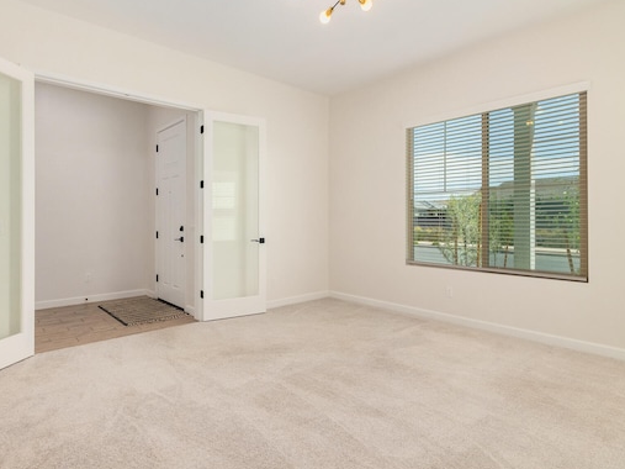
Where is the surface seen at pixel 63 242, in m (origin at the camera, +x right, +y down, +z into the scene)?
(-3.60, 0.12, 5.27)

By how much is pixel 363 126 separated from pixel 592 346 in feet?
11.9

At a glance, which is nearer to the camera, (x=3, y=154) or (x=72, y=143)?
(x=3, y=154)

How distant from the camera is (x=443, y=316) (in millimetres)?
4697

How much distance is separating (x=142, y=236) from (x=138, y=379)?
3762mm

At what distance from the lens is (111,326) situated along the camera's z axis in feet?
13.9

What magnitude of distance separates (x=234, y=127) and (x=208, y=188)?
0.92 metres

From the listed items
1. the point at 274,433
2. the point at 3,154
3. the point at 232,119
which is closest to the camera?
the point at 274,433

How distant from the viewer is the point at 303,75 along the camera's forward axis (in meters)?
5.04

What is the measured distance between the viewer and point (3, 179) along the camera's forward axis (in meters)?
3.00

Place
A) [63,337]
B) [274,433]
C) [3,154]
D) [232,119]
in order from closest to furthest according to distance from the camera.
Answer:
[274,433] < [3,154] < [63,337] < [232,119]

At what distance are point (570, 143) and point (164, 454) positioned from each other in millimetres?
4219

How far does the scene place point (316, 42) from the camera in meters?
4.08

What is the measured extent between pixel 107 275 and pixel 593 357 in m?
6.03

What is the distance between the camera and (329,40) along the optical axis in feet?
13.2

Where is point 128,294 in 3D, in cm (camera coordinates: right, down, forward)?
(-293, 95, 591)

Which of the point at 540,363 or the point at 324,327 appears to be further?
the point at 324,327

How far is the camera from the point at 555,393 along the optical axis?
2.83 metres

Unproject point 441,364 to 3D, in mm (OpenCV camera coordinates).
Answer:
(1072, 1086, 3313)

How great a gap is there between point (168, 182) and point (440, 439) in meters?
4.86

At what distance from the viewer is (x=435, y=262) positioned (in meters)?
4.87

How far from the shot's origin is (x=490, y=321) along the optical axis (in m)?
4.32

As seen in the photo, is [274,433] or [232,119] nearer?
[274,433]
